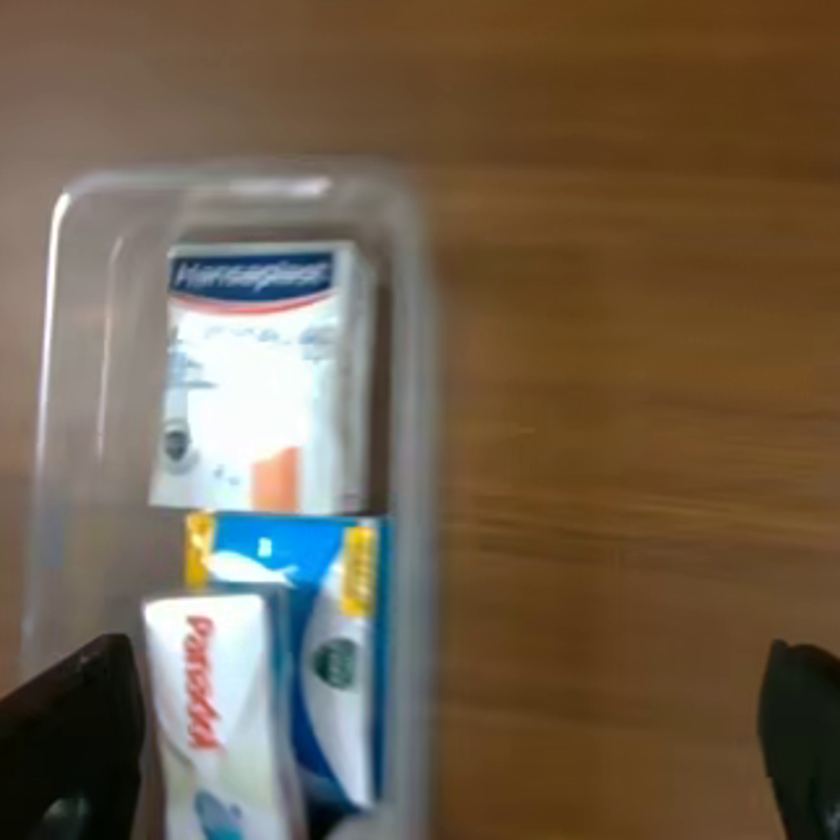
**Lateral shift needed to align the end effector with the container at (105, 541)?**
Left 16.5 cm

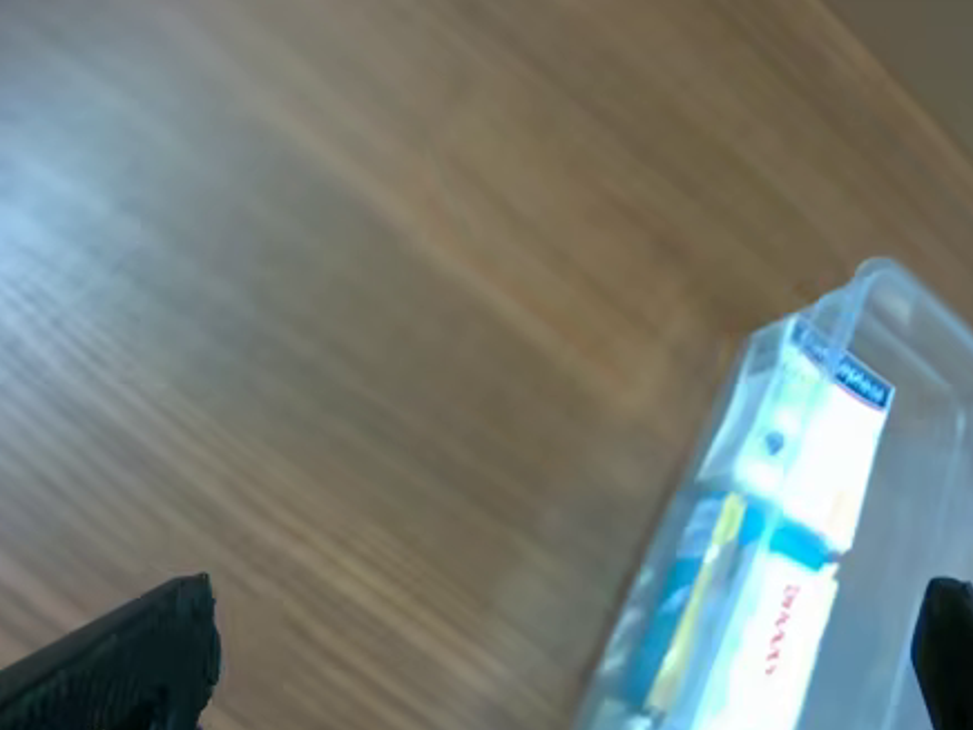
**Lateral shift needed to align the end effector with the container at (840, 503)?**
Right 14.3 cm

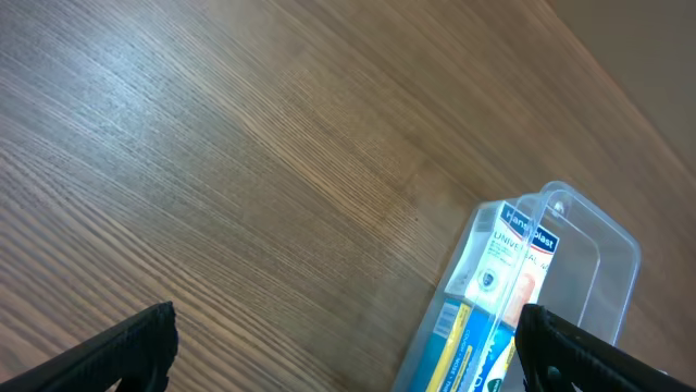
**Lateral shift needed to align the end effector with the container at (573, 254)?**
Right 26.4 cm

